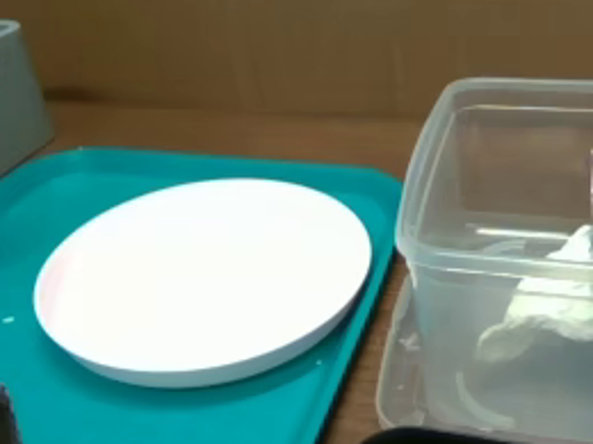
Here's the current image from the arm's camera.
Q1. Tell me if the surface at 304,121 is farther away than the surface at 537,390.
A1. yep

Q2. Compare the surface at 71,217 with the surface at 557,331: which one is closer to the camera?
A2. the surface at 557,331

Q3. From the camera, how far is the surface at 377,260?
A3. 436 millimeters

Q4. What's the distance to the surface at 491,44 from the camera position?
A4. 570 millimeters

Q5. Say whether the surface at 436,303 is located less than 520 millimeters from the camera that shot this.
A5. yep

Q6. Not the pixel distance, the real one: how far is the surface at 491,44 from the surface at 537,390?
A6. 331 millimeters

